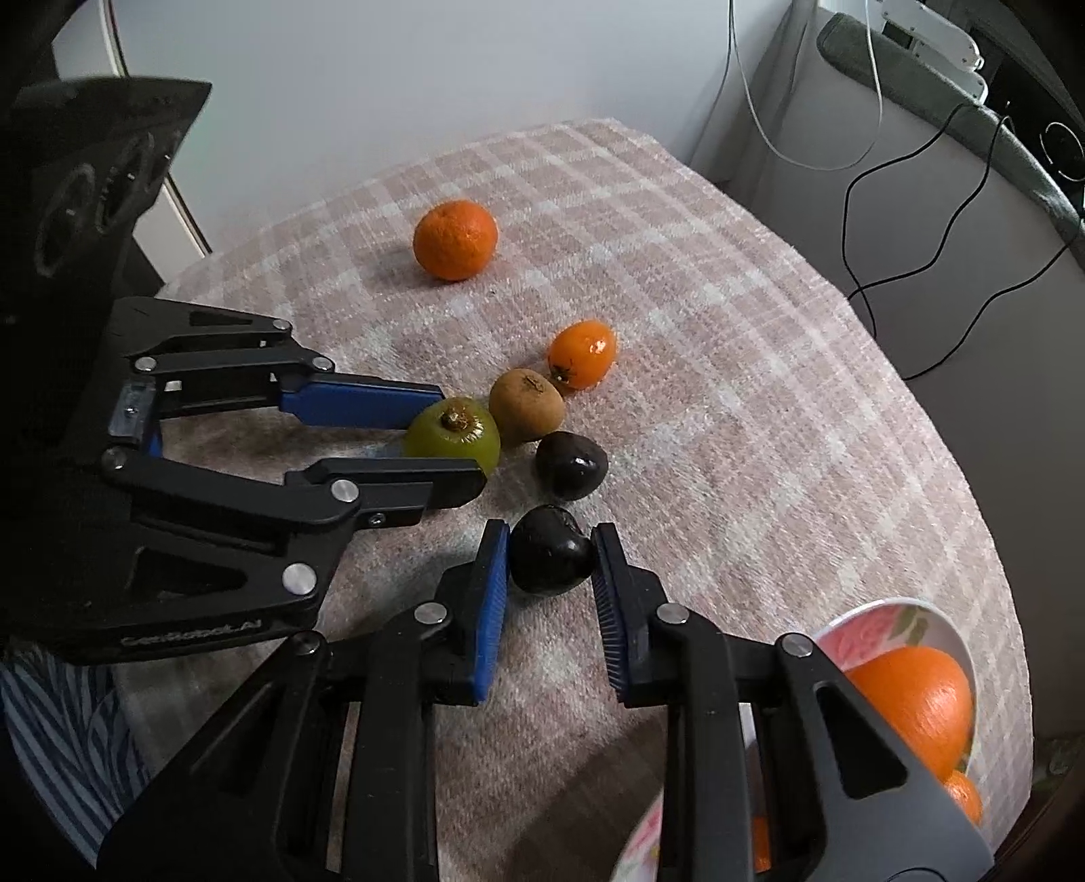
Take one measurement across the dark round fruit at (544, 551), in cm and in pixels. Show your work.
Actual size ≈ 2.5 cm
Edge pixels: (521, 519), (571, 588)
Apparent size = √((571 − 521)² + (588 − 519)²) = 85 px
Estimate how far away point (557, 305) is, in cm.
18.5
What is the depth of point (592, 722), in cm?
11.1
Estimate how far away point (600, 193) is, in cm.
22.8
